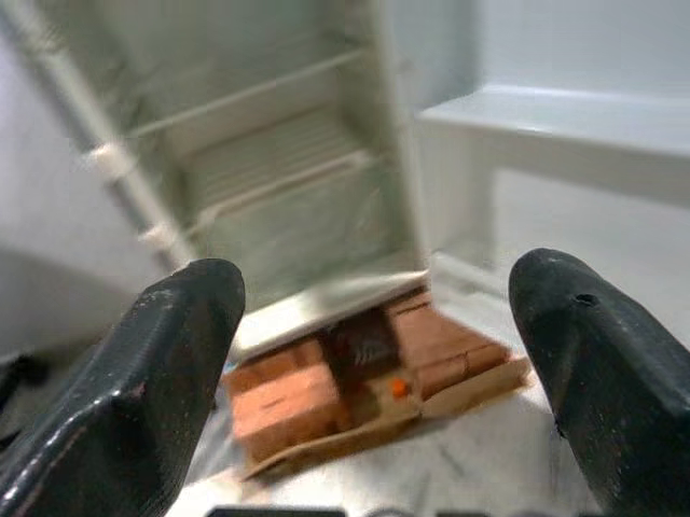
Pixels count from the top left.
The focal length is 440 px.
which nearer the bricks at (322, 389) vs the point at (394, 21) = point at (394, 21)
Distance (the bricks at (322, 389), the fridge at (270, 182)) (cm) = 39
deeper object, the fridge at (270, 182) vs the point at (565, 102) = fridge at (270, 182)
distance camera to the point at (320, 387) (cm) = 83
